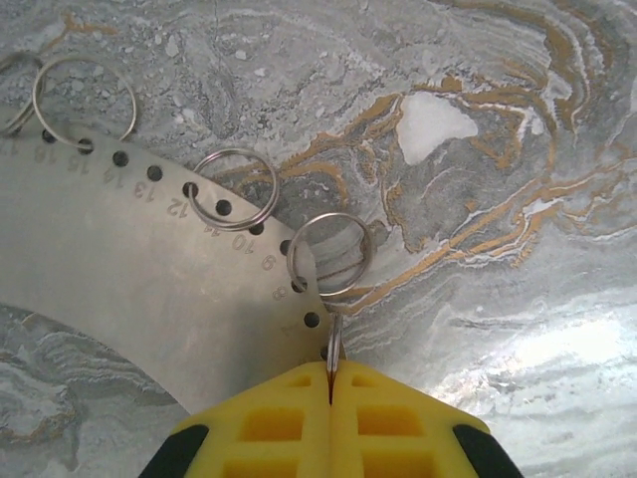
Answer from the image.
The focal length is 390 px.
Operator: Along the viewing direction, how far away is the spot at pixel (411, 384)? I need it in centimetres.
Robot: approx. 10.7 cm
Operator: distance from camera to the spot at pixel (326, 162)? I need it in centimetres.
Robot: approx. 10.5 cm
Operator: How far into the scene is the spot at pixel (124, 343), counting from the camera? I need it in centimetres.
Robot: approx. 10.5 cm
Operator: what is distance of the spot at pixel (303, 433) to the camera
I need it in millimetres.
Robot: approx. 62 mm
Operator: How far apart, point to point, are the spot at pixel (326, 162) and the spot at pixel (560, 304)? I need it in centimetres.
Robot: approx. 7.5 cm
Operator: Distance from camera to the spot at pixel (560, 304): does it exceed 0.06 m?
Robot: yes
